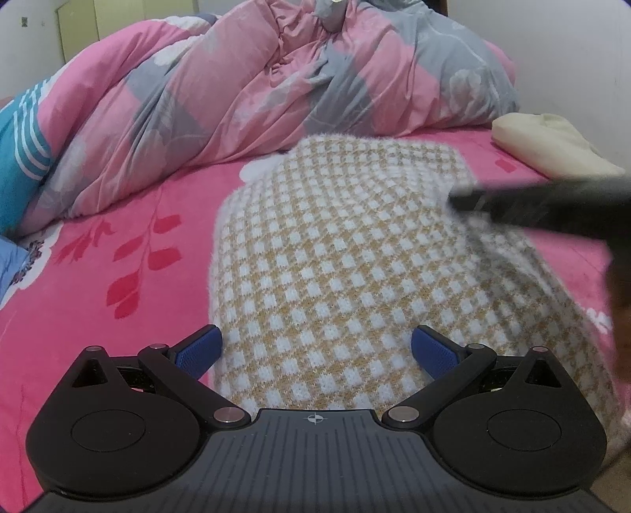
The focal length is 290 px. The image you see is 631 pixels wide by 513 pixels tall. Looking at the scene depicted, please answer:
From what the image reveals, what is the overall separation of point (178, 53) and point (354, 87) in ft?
1.119

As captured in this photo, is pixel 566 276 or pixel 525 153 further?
pixel 525 153

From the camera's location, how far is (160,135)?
0.421 meters

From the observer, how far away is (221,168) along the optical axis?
0.491 metres

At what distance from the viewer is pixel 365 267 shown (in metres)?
0.159

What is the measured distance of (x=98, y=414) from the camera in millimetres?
49

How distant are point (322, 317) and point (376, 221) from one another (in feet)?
0.240

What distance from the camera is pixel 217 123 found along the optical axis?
1.546ft

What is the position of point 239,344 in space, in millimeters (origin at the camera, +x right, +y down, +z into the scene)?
(-38, 41, 138)

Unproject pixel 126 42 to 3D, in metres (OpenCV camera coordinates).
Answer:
(-0.377, -0.432, 0.369)

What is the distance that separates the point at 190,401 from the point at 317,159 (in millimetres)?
212

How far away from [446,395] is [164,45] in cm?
69.4

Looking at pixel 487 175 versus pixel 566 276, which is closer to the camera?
pixel 566 276

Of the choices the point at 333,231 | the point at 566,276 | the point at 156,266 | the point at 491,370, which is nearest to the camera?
the point at 491,370

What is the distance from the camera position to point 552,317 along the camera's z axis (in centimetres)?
13.0

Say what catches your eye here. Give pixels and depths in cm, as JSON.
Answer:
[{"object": "big quilt", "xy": [245, 91], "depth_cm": 47.4}, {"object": "pink bed", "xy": [118, 245], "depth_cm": 36.0}]

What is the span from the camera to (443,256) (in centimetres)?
16.0

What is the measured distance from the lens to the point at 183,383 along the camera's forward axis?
71mm
